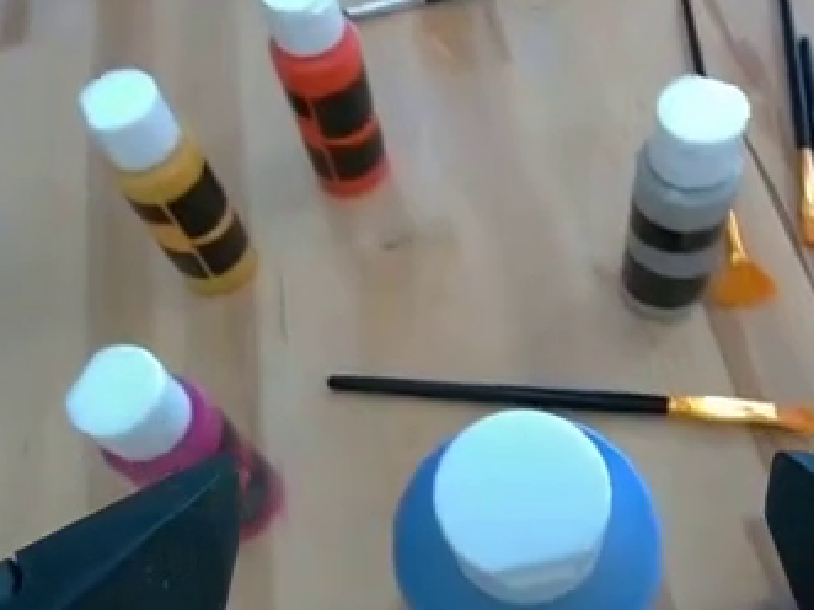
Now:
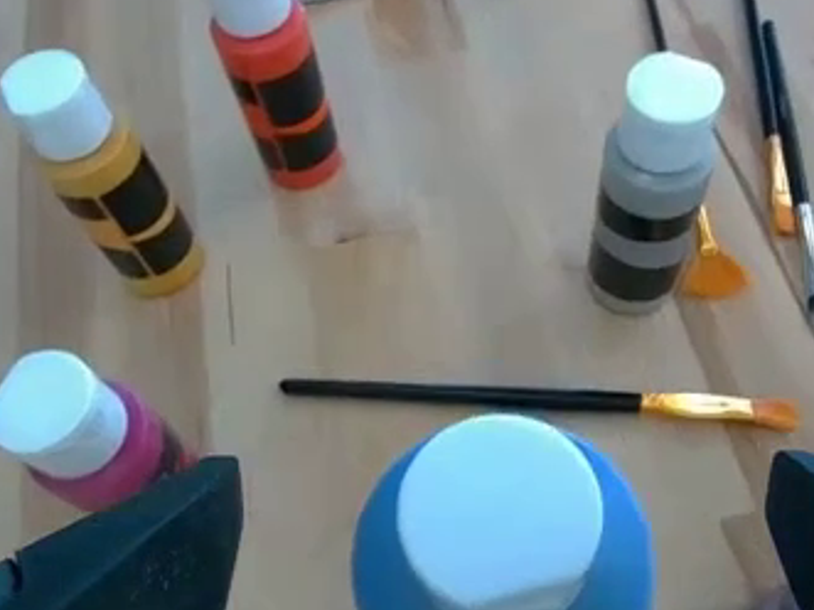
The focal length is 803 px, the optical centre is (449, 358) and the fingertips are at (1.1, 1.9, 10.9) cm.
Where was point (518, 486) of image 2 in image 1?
[536, 476]
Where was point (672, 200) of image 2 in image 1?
[700, 214]
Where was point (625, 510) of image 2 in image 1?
[637, 499]
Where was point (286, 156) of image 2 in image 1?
[336, 165]
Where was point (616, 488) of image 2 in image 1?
[629, 479]
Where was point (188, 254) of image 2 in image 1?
[243, 255]
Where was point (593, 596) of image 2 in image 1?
[604, 573]
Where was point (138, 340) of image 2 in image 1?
[198, 335]
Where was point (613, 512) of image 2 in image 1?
[622, 501]
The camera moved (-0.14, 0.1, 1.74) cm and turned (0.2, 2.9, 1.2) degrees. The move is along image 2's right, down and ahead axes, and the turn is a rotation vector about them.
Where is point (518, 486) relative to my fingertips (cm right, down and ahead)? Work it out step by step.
Match in image 1: (536, 476)
Lens distortion: small
With the camera's turn undone = (536, 476) rotated by (-0.2, -2.9, -1.2) degrees = (498, 477)
Disparity in x = 498 - 518 = -20 px
Pixels from centre = 498 - 449 = 49 px
Depth = (focal length × move right - pixels from centre × move ahead) / disparity = (803 × (-0.14) - 49 × 1.74) / (-20) = (-112.42 - 85.26) / (-20) = -197.68 / (-20) = 9.9 cm
Right of the camera = (x - centre x) × depth / focal length = (518 - 449) × 9.9 / 803 = 0.9 cm
Down from the camera = (y - centre y) × depth / focal length = (486 - 358) × 9.9 / 803 = 1.6 cm
From the fingertips = (right, down, depth) - fingertips = (0.9, 1.6, 9.9) - (1.1, 1.9, 10.9) = (-0.2, -0.3, -1.0) cm
Between the fingers? yes
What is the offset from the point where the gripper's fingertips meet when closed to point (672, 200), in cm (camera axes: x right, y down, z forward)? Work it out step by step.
Match in image 1: (700, 214)
Lens distortion: small
With the camera's turn undone = (700, 214) rotated by (-0.2, -2.9, -1.2) degrees = (653, 214)
Disparity in x = 653 - 672 = -19 px
Pixels from centre = 653 - 449 = 204 px
Depth = (focal length × move right - pixels from centre × move ahead) / disparity = (803 × (-0.14) - 204 × 1.74) / (-19) = (-112.42 - 354.96) / (-19) = -467.38 / (-19) = 24.6 cm
Right of the camera = (x - centre x) × depth / focal length = (672 - 449) × 24.6 / 803 = 6.8 cm
Down from the camera = (y - centre y) × depth / focal length = (200 - 358) × 24.6 / 803 = -4.8 cm
From the fingertips = (right, down, depth) - fingertips = (6.8, -4.8, 24.6) - (1.1, 1.9, 10.9) = (5.7, -6.7, 13.7) cm
Between the fingers? no
